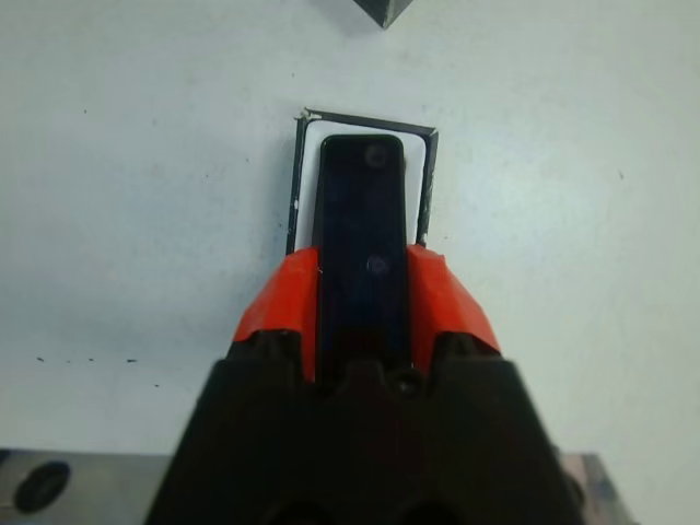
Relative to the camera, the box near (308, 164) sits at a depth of 4.3 in.
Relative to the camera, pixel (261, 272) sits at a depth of 5.3 in.
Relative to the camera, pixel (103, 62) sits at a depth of 4.8 in.
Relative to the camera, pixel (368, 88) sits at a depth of 5.2 in.
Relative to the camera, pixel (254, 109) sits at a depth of 5.0 in.
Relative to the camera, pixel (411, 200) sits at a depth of 4.4 in.
